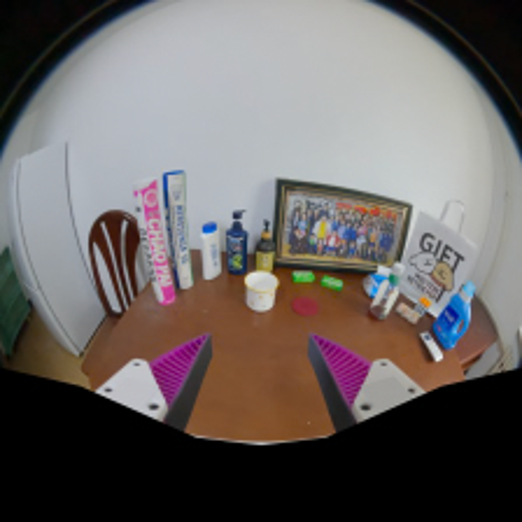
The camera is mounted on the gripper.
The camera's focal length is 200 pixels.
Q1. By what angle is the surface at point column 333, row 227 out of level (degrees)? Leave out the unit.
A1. 77

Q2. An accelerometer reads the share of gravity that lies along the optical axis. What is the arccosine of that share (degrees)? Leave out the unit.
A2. 58

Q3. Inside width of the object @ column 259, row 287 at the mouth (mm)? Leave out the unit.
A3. 86

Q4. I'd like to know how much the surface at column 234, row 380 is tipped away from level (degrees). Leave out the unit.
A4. 0

